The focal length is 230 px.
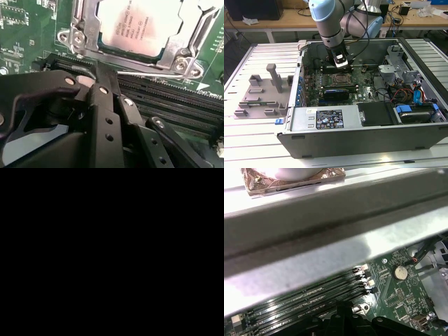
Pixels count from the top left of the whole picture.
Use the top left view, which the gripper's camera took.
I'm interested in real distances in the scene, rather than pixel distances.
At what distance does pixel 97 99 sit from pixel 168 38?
63mm

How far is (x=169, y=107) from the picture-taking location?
180 millimetres

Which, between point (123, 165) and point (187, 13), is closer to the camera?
point (123, 165)

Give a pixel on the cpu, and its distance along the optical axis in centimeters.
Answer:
(147, 16), 13.7 centimeters

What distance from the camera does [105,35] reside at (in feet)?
0.486

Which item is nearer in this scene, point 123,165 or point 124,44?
point 123,165

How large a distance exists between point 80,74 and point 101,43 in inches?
1.33

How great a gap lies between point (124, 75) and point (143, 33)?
40 mm

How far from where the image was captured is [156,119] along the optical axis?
5.14 inches

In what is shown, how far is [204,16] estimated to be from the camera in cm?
13.4

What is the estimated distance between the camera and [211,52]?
0.151 meters

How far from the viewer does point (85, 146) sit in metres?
0.082

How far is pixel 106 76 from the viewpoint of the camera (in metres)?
0.151

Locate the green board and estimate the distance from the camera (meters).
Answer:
(12,3), 0.155 meters

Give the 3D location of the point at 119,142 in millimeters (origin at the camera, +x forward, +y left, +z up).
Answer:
(86, -3, -22)

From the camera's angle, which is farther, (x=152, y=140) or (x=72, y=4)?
(x=72, y=4)

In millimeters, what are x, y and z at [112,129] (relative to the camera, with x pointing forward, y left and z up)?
(92, 0, -19)

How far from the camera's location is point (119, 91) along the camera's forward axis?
142mm

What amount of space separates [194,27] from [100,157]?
101 mm
